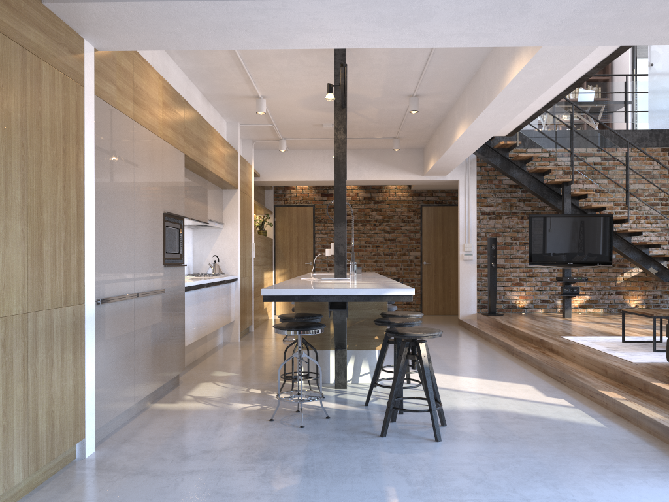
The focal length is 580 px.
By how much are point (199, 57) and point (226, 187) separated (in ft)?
7.78

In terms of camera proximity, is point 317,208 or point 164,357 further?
point 317,208

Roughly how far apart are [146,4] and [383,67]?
10.2ft

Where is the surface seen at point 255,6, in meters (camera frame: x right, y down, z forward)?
(-0.37, -1.19, 2.72)

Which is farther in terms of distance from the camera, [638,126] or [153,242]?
[638,126]

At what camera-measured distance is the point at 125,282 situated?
3675mm

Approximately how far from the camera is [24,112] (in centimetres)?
253

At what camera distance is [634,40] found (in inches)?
124

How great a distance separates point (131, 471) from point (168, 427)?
2.51ft

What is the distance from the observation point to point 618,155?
8.39m

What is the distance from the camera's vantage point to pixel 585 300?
935 centimetres

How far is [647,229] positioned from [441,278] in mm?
3578

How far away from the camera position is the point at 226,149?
680 centimetres

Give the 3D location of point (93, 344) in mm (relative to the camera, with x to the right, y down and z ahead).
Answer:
(-1336, 466, 3206)

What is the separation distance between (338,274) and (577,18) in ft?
8.53

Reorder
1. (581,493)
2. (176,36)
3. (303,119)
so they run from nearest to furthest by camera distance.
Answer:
(581,493) < (176,36) < (303,119)

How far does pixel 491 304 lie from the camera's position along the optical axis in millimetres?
8978

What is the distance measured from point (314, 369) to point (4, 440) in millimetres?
2872

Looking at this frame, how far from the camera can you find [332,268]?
36.7 feet

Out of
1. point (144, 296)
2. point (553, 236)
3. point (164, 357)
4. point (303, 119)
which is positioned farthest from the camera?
point (553, 236)

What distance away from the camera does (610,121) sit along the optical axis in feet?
31.0

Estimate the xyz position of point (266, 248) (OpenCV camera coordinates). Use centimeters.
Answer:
(-120, -21, 1025)

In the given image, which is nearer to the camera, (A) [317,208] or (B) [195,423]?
(B) [195,423]
